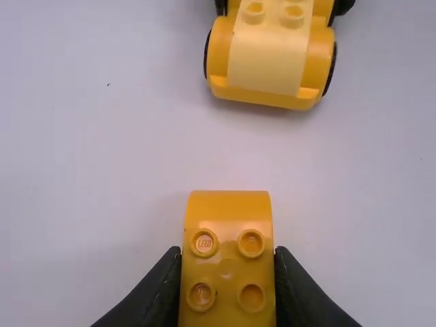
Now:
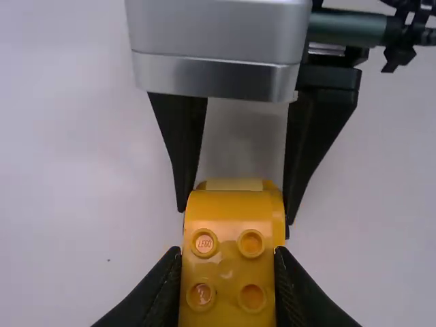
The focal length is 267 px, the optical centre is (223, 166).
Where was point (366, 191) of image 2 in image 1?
[391, 12]
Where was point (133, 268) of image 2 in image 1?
[141, 92]
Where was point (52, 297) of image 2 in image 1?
[47, 124]
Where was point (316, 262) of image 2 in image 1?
[345, 73]
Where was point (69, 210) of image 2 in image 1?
[63, 48]
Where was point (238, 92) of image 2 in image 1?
moved
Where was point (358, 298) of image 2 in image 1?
[395, 99]
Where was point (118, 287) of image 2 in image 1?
[123, 109]
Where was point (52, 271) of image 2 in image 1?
[44, 102]
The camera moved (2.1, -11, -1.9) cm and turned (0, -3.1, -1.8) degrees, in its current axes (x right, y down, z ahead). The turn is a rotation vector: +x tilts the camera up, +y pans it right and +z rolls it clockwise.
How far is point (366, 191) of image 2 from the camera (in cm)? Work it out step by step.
Match in image 1: (391, 12)
Lens distortion: small
With the camera's turn undone = (391, 12) rotated by (0, 3.1, 1.8) degrees = (417, 12)
Parallax in y = 12 - 191 = -179 px
Pixels from centre = 12 - 166 = -154 px
Depth = (focal length * move down - pixels from centre * move ahead) / parallax = (267 * (-11) - (-154) * (-1.9)) / (-179) = (-2937 - 292.6) / (-179) = -3229.6 / (-179) = 18.0 cm
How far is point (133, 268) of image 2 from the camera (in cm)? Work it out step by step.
Match in image 1: (141, 92)
Lens distortion: small
With the camera's turn undone = (141, 92) rotated by (0, 3.1, 1.8) degrees = (159, 91)
Parallax in y = 91 - 268 = -177 px
Pixels from centre = 91 - 166 = -75 px
Depth = (focal length * move down - pixels from centre * move ahead) / parallax = (267 * (-11) - (-75) * (-1.9)) / (-177) = (-2937 - 142.5) / (-177) = -3079.5 / (-177) = 17.4 cm
